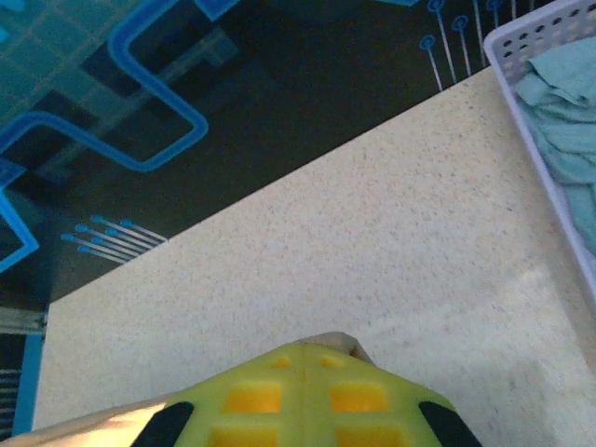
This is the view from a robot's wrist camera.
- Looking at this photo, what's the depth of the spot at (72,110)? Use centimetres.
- 39.2 centimetres
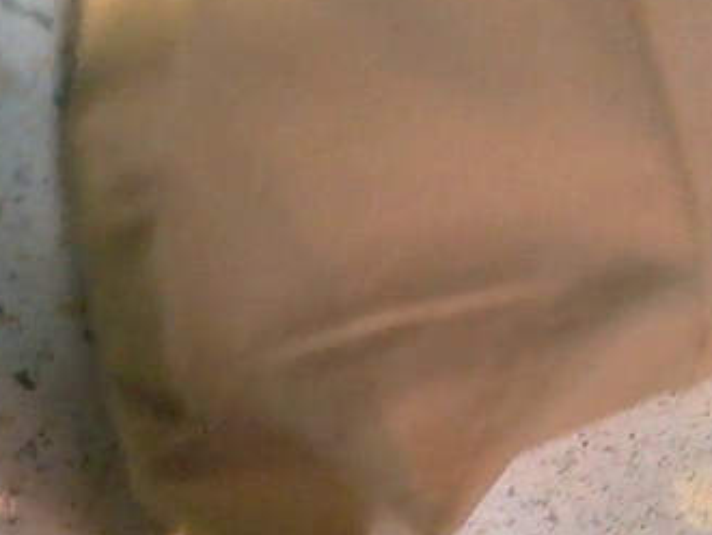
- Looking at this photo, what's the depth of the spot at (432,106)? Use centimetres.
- 13.0 centimetres
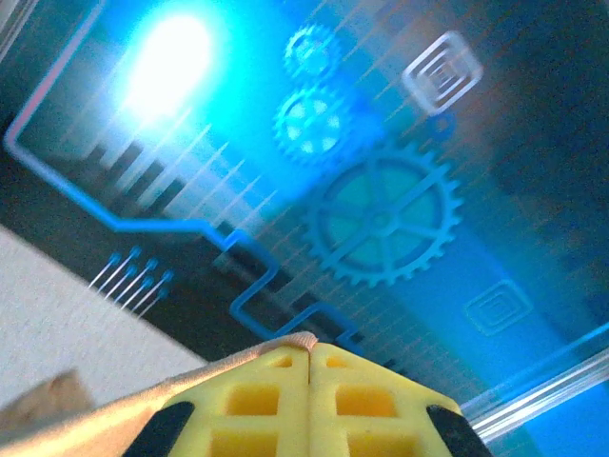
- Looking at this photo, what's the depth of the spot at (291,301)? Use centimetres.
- 73.9 centimetres
